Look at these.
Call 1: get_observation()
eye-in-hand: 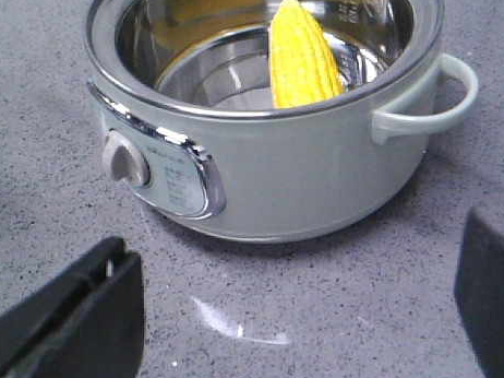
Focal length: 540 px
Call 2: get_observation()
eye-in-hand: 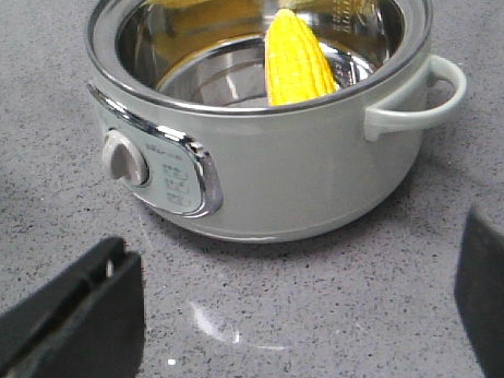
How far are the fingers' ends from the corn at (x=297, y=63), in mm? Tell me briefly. Approximately 286 millimeters.
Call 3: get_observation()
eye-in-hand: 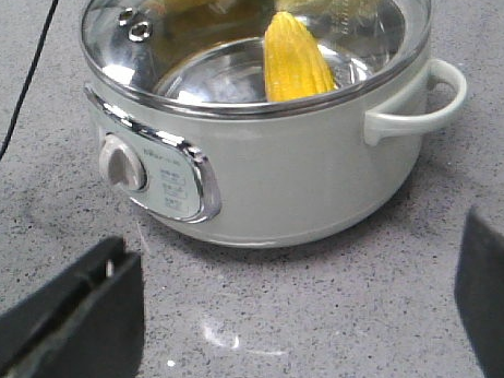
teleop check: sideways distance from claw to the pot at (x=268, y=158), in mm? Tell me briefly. Looks like 14 millimeters to the left.
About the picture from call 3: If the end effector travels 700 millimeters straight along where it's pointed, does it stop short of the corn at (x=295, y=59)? no
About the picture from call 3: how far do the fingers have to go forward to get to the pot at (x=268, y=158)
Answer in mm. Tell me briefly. 180 millimeters along the approach axis.
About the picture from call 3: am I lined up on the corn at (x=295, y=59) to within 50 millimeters yes
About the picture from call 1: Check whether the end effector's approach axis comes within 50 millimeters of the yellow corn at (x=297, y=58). yes
